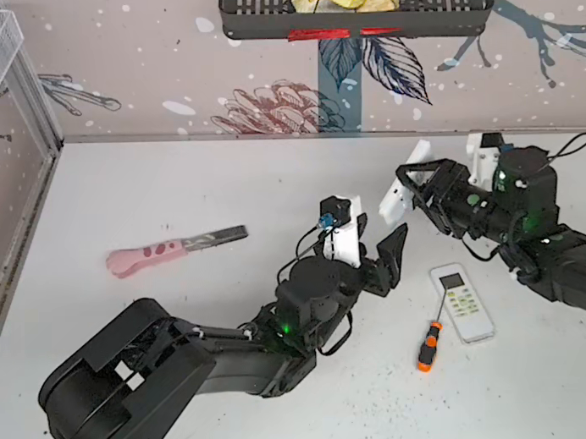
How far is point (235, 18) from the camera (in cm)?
94.7
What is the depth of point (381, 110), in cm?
124.1
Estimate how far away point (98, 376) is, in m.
0.508
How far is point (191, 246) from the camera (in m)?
1.049
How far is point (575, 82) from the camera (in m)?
1.197
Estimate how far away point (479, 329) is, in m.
0.956
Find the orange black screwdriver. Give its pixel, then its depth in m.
(426, 356), 0.915 m
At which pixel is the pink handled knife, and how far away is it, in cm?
(134, 259), 102.3 cm
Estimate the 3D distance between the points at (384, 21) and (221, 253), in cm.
47.3
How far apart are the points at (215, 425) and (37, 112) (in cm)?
70.8
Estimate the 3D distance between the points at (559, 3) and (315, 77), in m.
0.453
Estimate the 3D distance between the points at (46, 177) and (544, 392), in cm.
99.9
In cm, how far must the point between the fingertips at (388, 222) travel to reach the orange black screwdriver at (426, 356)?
22.0
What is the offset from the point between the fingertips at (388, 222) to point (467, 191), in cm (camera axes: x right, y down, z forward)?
9.6, -4.4, -5.7
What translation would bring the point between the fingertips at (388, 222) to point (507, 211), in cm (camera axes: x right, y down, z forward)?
12.7, -2.1, -12.6
